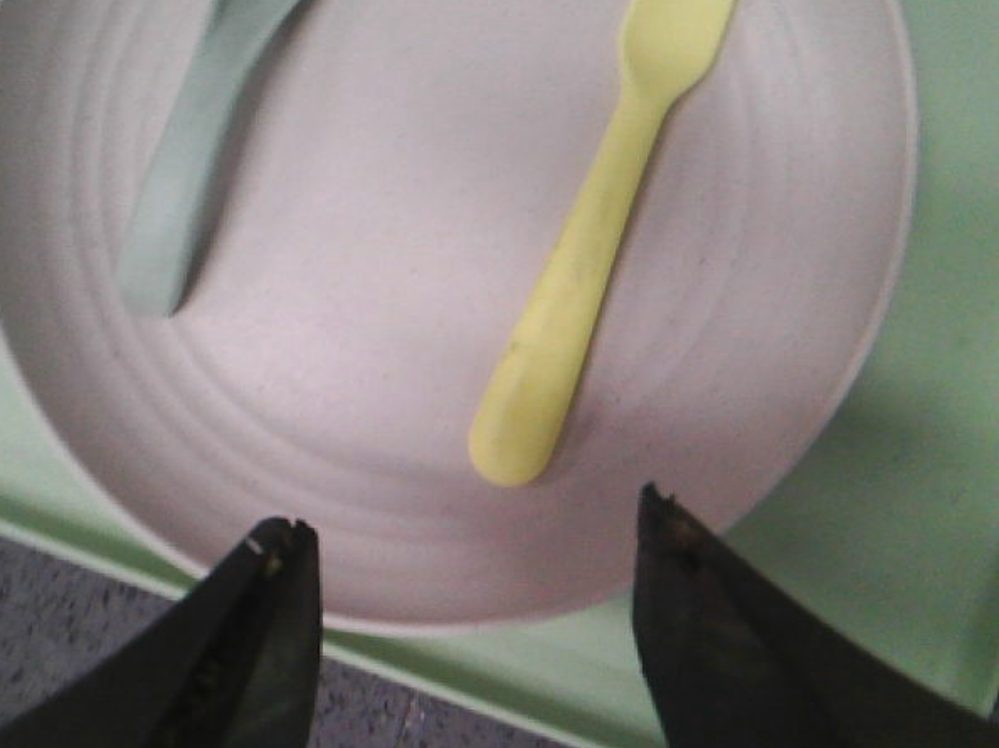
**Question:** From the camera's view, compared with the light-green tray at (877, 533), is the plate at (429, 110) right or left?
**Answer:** left

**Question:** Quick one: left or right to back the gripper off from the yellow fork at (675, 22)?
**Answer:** left

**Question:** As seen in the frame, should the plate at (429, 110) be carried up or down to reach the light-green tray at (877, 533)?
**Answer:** down

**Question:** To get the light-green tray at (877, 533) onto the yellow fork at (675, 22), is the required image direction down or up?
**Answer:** up

